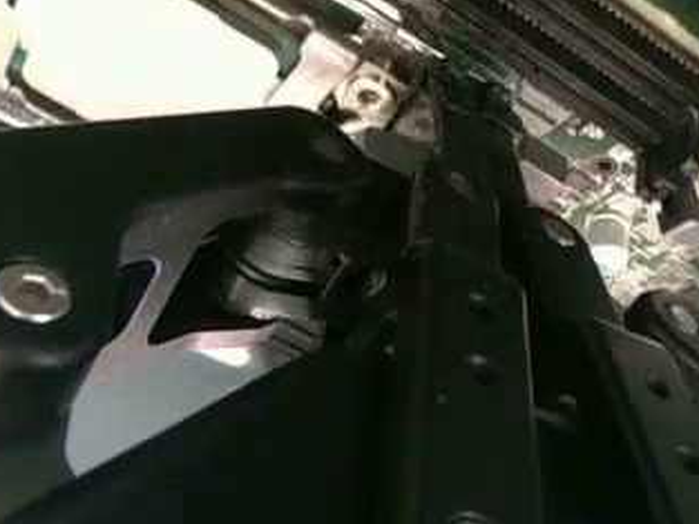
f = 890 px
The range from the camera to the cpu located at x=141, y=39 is 0.151 m.
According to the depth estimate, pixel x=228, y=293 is 0.110 m from the camera.
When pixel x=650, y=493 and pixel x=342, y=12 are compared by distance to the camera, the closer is pixel x=650, y=493.
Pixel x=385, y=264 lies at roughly 0.112 m from the camera.
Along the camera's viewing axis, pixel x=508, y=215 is 0.120 m out.
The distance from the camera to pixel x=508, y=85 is 0.149 m.
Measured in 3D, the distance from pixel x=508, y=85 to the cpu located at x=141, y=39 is 0.063 m.
